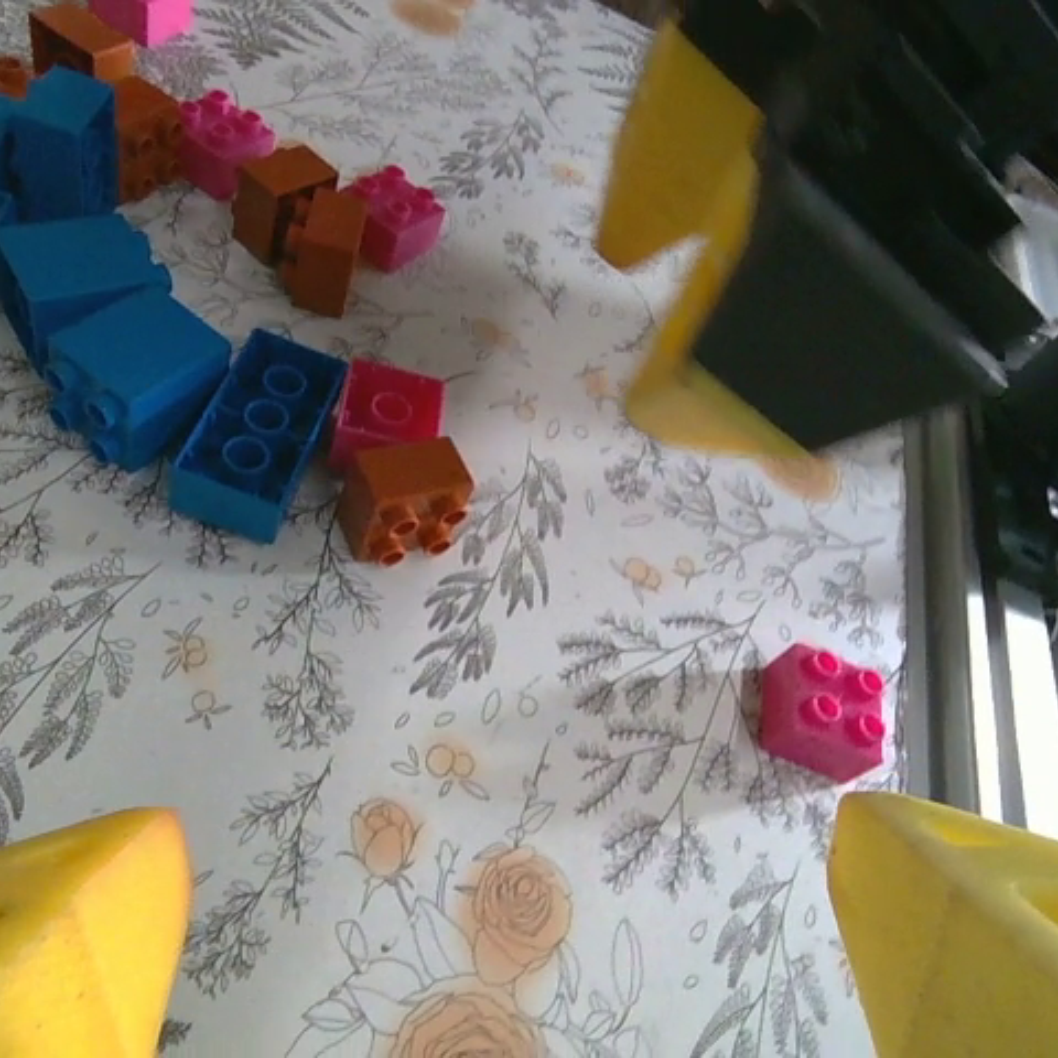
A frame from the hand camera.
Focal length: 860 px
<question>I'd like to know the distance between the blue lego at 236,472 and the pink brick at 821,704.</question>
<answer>186 millimetres</answer>
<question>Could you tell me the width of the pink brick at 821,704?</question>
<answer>35 millimetres</answer>
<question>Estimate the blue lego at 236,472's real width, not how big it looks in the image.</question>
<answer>32 millimetres</answer>
